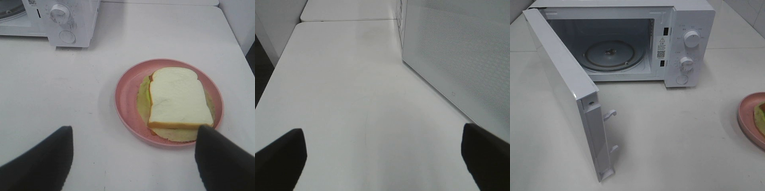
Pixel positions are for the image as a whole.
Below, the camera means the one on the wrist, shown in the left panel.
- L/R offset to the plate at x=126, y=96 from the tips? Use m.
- left 0.011 m
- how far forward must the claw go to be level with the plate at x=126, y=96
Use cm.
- roughly 29.2 cm
